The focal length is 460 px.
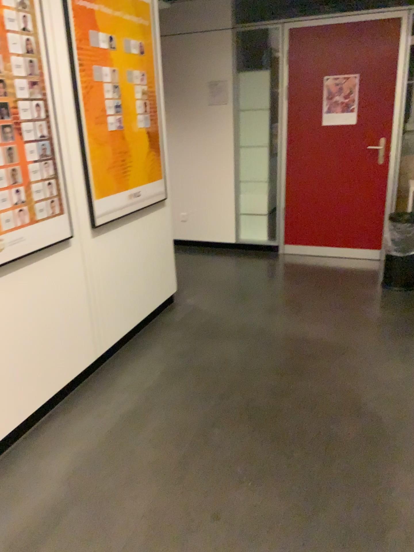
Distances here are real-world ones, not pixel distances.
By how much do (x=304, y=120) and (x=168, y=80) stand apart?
4.82 ft

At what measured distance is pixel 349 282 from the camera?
13.0 ft

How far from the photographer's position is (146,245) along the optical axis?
322cm

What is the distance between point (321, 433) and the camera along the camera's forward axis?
2137 millimetres

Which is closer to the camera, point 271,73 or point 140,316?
point 140,316

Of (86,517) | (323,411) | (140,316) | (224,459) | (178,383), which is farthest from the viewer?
(140,316)

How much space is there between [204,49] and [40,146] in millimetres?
2943

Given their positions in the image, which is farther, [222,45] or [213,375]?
[222,45]

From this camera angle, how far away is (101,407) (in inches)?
93.8

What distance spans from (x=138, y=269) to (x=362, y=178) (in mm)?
2422

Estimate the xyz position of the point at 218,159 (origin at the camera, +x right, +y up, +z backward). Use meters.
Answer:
(0.12, 1.14, -4.78)

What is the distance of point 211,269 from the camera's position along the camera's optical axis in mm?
4410

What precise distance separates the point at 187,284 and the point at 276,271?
85 cm

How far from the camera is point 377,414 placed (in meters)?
2.25

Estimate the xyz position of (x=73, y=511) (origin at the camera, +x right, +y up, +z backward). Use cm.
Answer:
(-51, -92, -177)

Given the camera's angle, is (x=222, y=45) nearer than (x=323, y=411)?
No

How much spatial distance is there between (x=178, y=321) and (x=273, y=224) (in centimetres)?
192

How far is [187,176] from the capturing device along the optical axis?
497 centimetres

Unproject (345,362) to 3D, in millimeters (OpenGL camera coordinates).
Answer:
(823, -547, -2732)

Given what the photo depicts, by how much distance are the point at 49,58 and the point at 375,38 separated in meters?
2.99

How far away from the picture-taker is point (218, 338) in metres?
3.09

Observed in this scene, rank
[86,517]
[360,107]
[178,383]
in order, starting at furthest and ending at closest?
[360,107] > [178,383] > [86,517]

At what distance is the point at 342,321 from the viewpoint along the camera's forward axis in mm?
3246
